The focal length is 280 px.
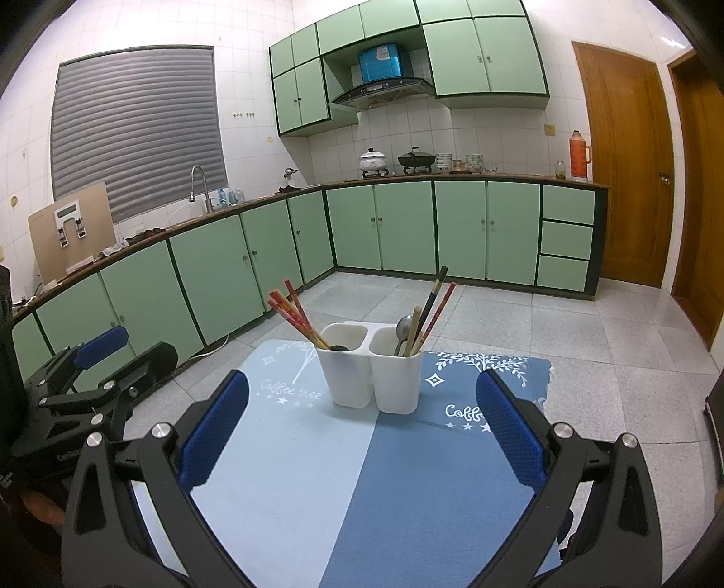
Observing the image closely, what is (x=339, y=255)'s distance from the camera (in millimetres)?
2415

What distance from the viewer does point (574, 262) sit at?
4.615ft

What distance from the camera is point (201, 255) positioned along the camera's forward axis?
53.84 inches

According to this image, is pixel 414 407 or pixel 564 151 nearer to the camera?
pixel 414 407

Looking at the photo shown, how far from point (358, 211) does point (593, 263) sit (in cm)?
178.0

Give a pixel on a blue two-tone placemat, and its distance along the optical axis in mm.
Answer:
(362, 489), 291 mm

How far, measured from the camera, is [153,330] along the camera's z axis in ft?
3.821

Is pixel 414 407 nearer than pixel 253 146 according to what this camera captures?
Yes

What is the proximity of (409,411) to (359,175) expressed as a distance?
252.5cm

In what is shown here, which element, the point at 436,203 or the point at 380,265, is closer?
the point at 436,203

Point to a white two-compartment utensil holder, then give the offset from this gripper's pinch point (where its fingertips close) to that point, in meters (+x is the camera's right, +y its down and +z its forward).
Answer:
(373,373), offset (0.013, 0.072, 0.247)

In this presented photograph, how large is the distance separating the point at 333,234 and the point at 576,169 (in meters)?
1.987

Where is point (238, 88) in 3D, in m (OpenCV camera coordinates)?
(-1.112, -1.840, 1.766)

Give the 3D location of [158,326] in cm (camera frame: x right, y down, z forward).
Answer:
(-111.0, 16.4, 119.2)

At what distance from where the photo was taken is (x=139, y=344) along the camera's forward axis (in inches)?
43.00

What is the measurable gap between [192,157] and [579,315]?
290.8 centimetres

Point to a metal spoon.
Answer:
(403,328)

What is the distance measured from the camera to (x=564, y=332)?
123.6cm

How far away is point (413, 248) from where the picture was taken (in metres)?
2.016

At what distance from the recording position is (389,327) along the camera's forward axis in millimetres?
411
